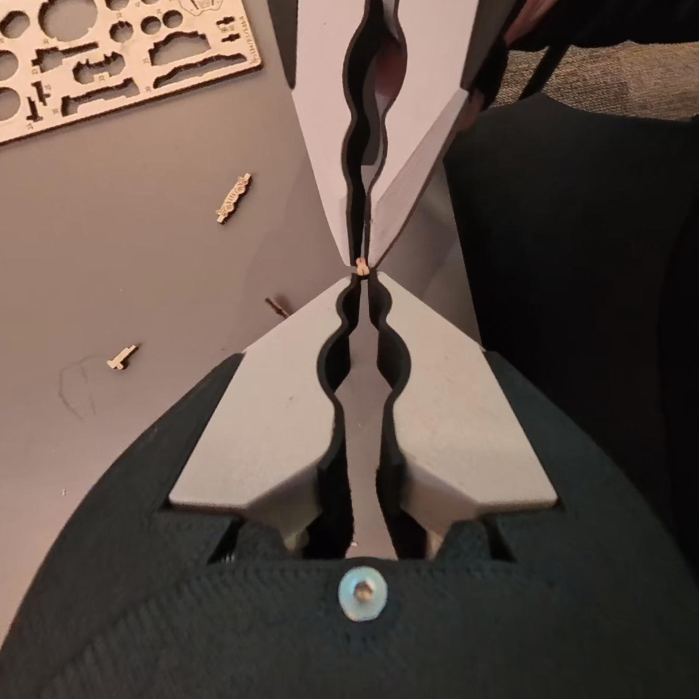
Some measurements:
Distance of the small stepped offcut at pixel (122, 358) from the lens?
Answer:
21.9 cm
how far between the small stepped offcut at pixel (122, 358) and the matte grey table at pixel (46, 255)
Answer:
7.6 cm
What depth would a depth sensor at the camera report for the punched plywood sheet at pixel (107, 42)?
Answer:
22.6 cm
Pick the farther one: the surface at (361, 221) or the engraved wooden strip at pixel (234, 199).
Answer:
the engraved wooden strip at pixel (234, 199)
What's the depth of the surface at (409, 253) in this frame?
Answer:
22.0 cm
Is the matte grey table at pixel (46, 255) less than 50 cm away from where the picture was taken?
Answer:
yes
When you look at this picture and think about how far things are from the camera, which would you say is nearer, the surface at (389, 307) or the surface at (262, 111)?
Answer:
the surface at (389, 307)
How distant is the engraved wooden strip at pixel (234, 199) from the punched plywood sheet at pixel (107, 42)?
Answer:
12.5 cm
